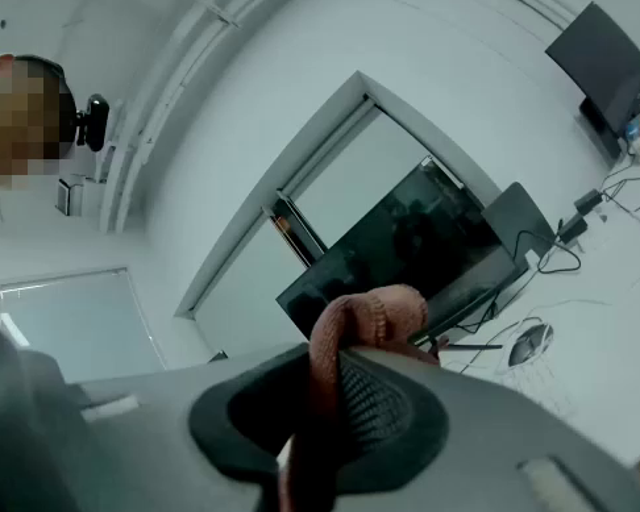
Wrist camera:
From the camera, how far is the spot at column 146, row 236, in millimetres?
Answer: Roughly 1710 mm from the viewpoint.
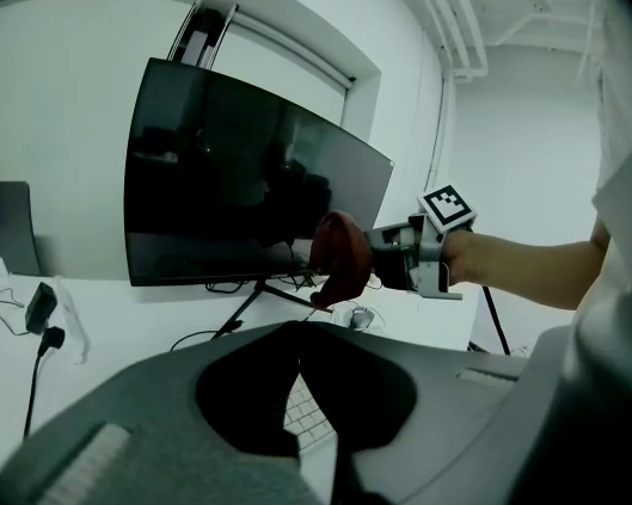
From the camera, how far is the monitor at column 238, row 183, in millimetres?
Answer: Roughly 269 mm from the viewpoint.
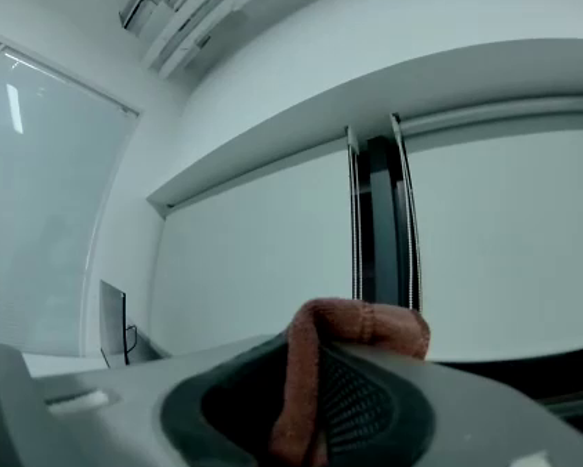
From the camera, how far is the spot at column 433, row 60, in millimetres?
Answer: Roughly 347 mm from the viewpoint.
